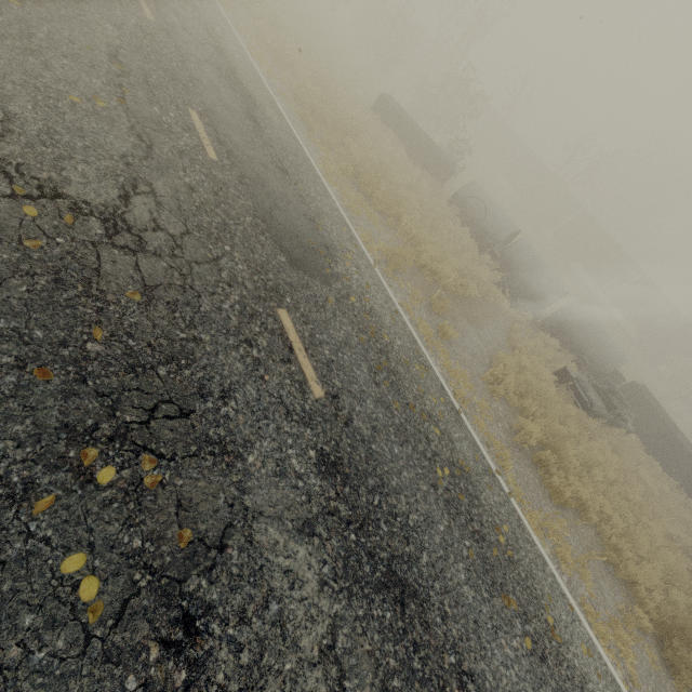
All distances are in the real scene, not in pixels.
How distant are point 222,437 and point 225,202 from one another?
4.19 m

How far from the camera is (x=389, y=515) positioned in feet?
14.4

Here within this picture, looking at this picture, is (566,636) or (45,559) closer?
(45,559)

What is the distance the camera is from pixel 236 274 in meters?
5.12

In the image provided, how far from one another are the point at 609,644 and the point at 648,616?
221 centimetres

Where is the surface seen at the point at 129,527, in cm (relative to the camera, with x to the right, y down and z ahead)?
(-174, 145, 278)

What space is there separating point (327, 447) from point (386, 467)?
1.01 m

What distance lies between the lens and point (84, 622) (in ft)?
7.75

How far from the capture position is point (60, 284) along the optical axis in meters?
3.51

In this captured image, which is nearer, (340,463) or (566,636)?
(340,463)

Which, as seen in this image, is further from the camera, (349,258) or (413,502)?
(349,258)

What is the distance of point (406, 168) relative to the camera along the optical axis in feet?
55.6

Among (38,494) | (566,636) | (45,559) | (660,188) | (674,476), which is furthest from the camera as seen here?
(660,188)

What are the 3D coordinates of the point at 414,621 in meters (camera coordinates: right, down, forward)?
(0.75, 3.02, 3.79)

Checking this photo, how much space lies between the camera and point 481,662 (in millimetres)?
4043

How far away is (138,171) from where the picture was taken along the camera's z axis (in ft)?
16.6

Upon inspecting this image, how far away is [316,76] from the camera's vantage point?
15.5m

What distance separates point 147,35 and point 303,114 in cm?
506

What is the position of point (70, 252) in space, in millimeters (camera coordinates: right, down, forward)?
(-2993, -1017, 3764)

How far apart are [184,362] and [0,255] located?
193cm

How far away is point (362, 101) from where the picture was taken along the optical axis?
63.0 feet

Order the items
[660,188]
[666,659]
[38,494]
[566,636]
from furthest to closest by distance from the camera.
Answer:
[660,188]
[666,659]
[566,636]
[38,494]
